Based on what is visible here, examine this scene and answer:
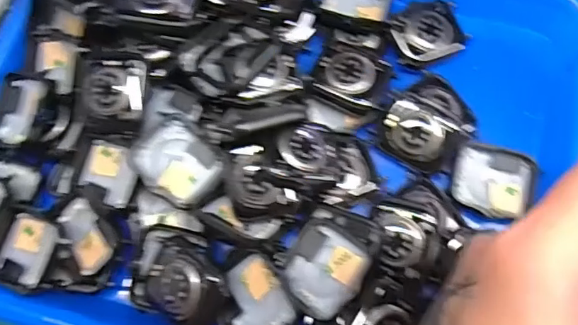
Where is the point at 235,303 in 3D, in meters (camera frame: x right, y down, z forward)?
(-0.025, 0.069, 0.267)

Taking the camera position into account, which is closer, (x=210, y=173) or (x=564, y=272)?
(x=564, y=272)

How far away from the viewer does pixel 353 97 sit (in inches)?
11.10

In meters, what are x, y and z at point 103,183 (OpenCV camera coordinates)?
(-0.100, 0.011, 0.292)

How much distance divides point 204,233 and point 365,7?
160 mm

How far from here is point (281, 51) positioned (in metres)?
0.277

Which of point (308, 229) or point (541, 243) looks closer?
point (541, 243)

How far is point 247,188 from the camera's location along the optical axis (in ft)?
0.878

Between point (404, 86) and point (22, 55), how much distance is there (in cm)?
22.2

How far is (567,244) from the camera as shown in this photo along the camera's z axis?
0.147 m

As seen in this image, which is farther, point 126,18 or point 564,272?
point 126,18

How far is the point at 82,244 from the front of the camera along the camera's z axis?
282mm

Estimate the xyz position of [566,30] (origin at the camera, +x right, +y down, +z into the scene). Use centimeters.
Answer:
(15.7, -7.5, 28.2)

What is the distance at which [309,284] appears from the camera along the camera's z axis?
0.266 metres

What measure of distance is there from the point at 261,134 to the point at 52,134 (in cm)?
11.7

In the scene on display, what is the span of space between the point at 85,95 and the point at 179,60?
0.171 ft

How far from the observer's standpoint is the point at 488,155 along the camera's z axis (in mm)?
281

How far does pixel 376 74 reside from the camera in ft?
0.930

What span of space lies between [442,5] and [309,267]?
0.555 ft

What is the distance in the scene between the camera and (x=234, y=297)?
26.7 centimetres

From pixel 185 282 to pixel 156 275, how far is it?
0.062 ft
